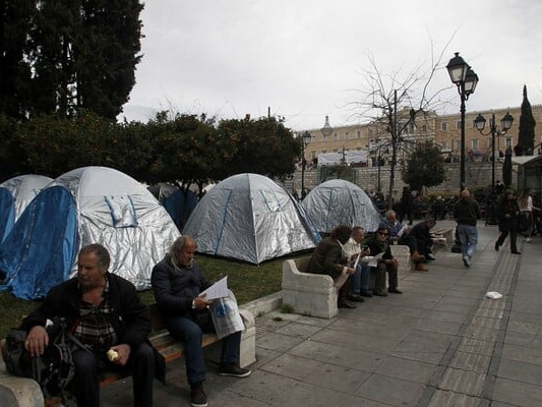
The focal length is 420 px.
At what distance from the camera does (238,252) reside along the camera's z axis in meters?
9.82

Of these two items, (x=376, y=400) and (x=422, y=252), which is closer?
(x=376, y=400)

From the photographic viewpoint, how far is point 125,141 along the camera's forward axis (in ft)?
45.3

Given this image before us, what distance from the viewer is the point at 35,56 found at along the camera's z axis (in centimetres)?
1968

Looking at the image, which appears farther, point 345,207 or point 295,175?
point 295,175

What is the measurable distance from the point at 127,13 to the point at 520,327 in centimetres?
2433

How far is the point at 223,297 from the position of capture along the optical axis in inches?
147

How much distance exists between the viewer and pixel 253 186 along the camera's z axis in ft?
34.0

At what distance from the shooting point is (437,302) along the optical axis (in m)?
6.58

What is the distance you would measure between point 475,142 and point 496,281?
7124cm

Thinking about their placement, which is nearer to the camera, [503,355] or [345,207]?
[503,355]

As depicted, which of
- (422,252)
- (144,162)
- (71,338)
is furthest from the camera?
(144,162)

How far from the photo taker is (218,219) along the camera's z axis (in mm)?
10383

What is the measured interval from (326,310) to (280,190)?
5579 millimetres

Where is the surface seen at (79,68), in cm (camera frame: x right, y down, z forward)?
(-926, -652, 1997)

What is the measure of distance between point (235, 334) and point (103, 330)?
48.5 inches

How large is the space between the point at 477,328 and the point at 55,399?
4821 millimetres

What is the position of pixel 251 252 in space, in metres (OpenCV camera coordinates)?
(-0.45, 1.14, 9.66)

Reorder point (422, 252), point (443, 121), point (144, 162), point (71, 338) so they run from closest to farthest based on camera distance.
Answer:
point (71, 338) → point (422, 252) → point (144, 162) → point (443, 121)

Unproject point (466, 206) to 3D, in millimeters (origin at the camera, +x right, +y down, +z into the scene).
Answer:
(4432, 58, 9603)

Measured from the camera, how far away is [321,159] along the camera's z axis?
4456 cm

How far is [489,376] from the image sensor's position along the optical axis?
3.91m

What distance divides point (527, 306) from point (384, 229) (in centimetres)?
231
